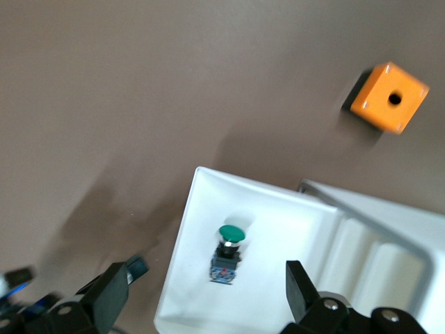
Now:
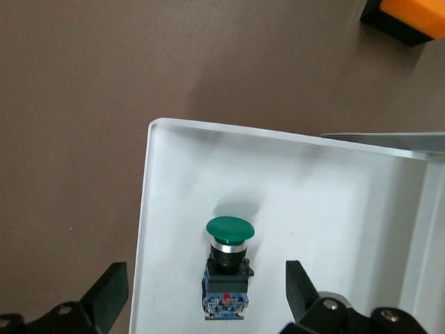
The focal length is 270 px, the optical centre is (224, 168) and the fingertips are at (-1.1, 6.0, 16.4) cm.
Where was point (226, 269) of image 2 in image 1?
[226, 255]
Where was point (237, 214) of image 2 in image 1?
[237, 225]
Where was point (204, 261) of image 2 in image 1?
[214, 249]
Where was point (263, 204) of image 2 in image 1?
[253, 222]
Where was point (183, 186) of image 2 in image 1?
[209, 205]
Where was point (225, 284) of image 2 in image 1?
[224, 263]
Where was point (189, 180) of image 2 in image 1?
[213, 202]
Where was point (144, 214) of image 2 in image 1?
[184, 217]
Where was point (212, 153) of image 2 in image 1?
[229, 189]
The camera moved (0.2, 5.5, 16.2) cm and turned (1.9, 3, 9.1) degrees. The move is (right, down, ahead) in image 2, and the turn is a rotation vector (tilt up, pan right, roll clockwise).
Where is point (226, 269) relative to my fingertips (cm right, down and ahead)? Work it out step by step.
Match in image 1: (226, 255)
Lens distortion: small
With the camera's turn undone = (226, 255) rotated by (-1.9, -3, -9.1) degrees = (226, 265)
Parallax in y = 265 - 269 = -4 px, too small to triangulate
Depth by eye: about 21.2 cm
Right of the camera = (x - centre x) * depth / focal length = (226 - 224) * 21.2 / 270 = 0.2 cm
Down from the camera = (y - centre y) * depth / focal length = (269 - 168) * 21.2 / 270 = 7.9 cm
From the fingertips = (right, down, depth) - fingertips = (0.2, 7.9, 21.2) - (-1.1, 6.0, 16.4) = (1.3, 1.9, 4.8) cm
If I closed now, would that point be between the fingertips? no
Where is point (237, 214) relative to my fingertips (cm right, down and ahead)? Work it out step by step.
Match in image 1: (237, 225)
Lens distortion: small
With the camera's turn undone = (237, 225) rotated by (-1.9, -3, -9.1) degrees = (233, 233)
Parallax in y = 233 - 214 = 19 px
Pixels from centre = 233 - 168 = 65 px
Depth = (focal length * move down - pixels from centre * move ahead) / parallax = (270 * 5.5 - 65 * 16.2) / 19 = (1485 - 1053) / 19 = 432 / 19 = 22.7 cm
Right of the camera = (x - centre x) * depth / focal length = (237 - 224) * 22.7 / 270 = 1.1 cm
Down from the camera = (y - centre y) * depth / focal length = (214 - 168) * 22.7 / 270 = 3.9 cm
From the fingertips = (right, down, depth) - fingertips = (1.1, 3.9, 22.7) - (-1.1, 6.0, 16.4) = (2.2, -2.1, 6.3) cm
If I closed now, would that point be between the fingertips? no
